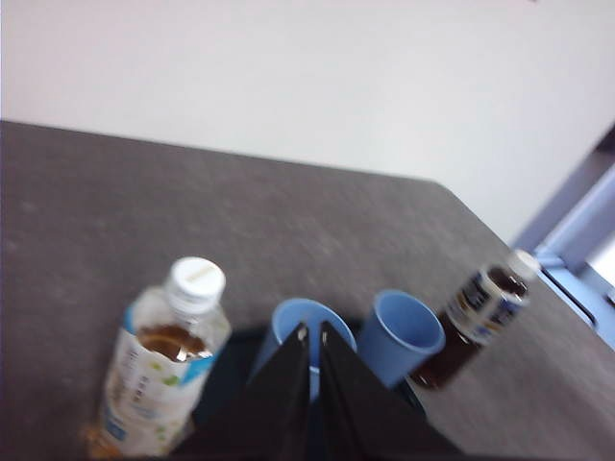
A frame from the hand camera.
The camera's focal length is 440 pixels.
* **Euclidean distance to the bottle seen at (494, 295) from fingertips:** 0.415 meters.
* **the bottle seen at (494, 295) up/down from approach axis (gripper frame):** Down: 0.166 meters.
